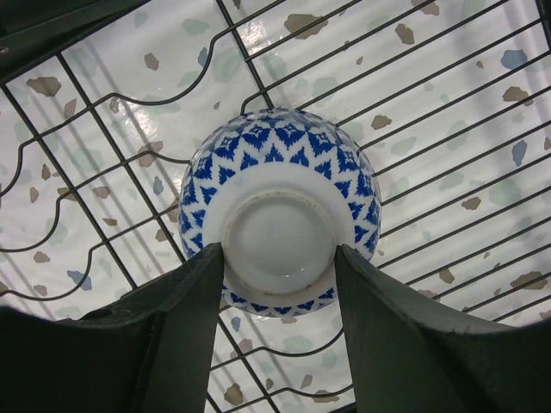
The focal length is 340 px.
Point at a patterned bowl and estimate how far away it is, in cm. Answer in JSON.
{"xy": [280, 187], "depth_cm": 14.4}
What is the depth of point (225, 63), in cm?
20.3
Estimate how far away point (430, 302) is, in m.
0.085
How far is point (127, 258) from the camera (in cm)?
23.1
